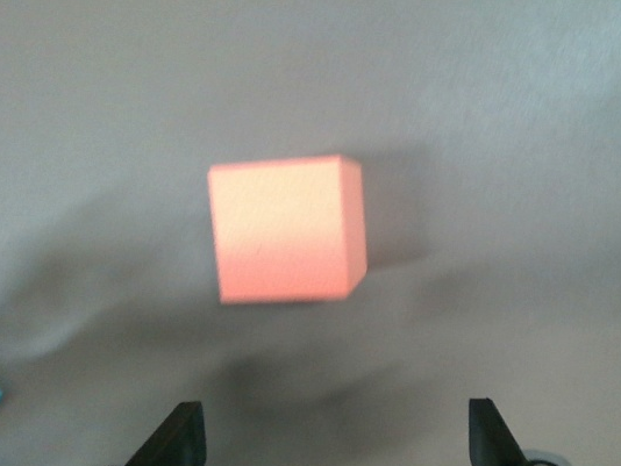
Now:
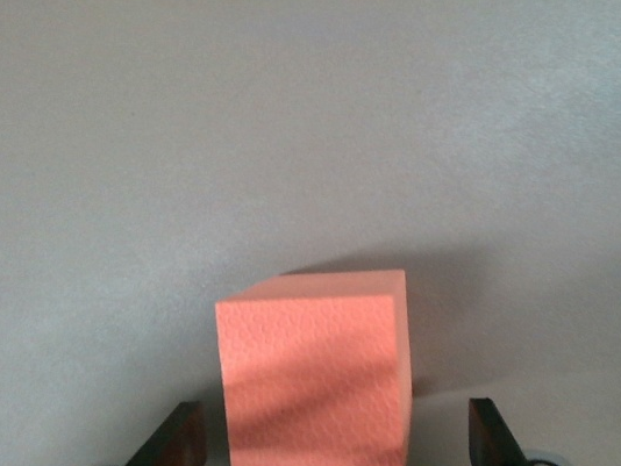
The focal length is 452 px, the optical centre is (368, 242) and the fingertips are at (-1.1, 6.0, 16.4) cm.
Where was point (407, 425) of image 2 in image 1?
[357, 280]
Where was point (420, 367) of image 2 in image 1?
[374, 246]
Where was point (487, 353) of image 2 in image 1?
[428, 235]
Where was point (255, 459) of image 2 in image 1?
[237, 288]
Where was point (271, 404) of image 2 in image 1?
[249, 246]
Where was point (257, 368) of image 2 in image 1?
[239, 219]
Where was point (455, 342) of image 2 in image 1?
[403, 225]
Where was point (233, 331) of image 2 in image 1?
[221, 190]
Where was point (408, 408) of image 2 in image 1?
[360, 269]
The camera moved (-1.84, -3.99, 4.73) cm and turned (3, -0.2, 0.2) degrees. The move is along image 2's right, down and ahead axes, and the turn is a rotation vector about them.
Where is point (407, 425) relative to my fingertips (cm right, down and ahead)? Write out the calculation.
In image 1: (357, 280)
Lens distortion: small
Without the rotation = (357, 280) rotated by (-3, 0.2, -0.2) degrees = (359, 304)
Disparity in y = 304 - 425 = -121 px
Pixels from centre = 304 - 242 = 62 px
Depth = (focal length × move down - pixels from centre × move ahead) / disparity = (452 × (-3.99) - 62 × 4.73) / (-121) = (-1803.48 - 293.26) / (-121) = -2096.74 / (-121) = 17.3 cm
Right of the camera = (x - centre x) × depth / focal length = (407 - 368) × 17.3 / 452 = 1.5 cm
Down from the camera = (y - centre y) × depth / focal length = (425 - 242) × 17.3 / 452 = 7.0 cm
From the fingertips = (right, down, depth) - fingertips = (1.5, 7.0, 17.3) - (-1.1, 6.0, 16.4) = (2.6, 1.0, 0.9) cm
If I closed now, would that point be between the fingertips? maybe
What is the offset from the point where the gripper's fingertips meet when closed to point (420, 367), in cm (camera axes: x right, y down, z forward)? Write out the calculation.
In image 1: (374, 246)
Lens distortion: small
Without the rotation = (374, 246) rotated by (-3, 0.2, -0.2) degrees = (376, 270)
Disparity in y = 270 - 367 = -97 px
Pixels from centre = 270 - 242 = 28 px
Depth = (focal length × move down - pixels from centre × move ahead) / disparity = (452 × (-3.99) - 28 × 4.73) / (-97) = (-1803.48 - 132.44) / (-97) = -1935.92 / (-97) = 20.0 cm
Right of the camera = (x - centre x) × depth / focal length = (420 - 368) × 20.0 / 452 = 2.3 cm
Down from the camera = (y - centre y) × depth / focal length = (367 - 242) × 20.0 / 452 = 5.5 cm
From the fingertips = (right, down, depth) - fingertips = (2.3, 5.5, 20.0) - (-1.1, 6.0, 16.4) = (3.4, -0.5, 3.6) cm
If I closed now, would that point be between the fingertips? no
